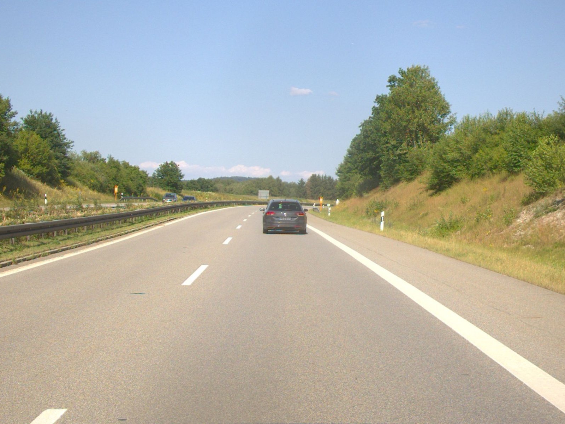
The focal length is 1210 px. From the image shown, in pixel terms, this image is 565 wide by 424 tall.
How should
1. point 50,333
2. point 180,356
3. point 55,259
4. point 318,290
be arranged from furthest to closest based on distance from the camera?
point 55,259 → point 318,290 → point 50,333 → point 180,356

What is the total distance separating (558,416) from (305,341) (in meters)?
4.53

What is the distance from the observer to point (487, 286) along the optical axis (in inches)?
792

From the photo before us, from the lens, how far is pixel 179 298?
1792 cm

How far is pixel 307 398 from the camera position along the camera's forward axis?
914 centimetres

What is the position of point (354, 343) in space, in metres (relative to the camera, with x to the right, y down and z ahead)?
(0.74, 1.34, 12.43)

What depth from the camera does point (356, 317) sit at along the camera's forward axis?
15.1 m

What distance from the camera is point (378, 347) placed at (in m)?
12.2

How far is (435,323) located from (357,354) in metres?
3.04

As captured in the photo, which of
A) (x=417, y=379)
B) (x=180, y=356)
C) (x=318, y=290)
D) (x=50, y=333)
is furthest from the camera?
(x=318, y=290)

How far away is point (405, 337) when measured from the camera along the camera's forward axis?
13.0 metres

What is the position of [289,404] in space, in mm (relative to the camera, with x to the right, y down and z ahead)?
(48, 1393, 8817)

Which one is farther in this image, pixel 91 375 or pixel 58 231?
pixel 58 231

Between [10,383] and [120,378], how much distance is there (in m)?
0.89

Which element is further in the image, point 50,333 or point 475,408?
point 50,333

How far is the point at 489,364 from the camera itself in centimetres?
1098

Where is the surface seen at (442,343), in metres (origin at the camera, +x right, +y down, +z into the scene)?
(1.65, 1.35, 12.48)

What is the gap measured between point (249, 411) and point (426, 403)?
132 centimetres

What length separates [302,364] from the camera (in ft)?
35.9

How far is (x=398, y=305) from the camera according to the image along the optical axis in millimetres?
16841

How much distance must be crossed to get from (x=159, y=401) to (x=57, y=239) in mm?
25344

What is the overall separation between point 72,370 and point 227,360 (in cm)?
147
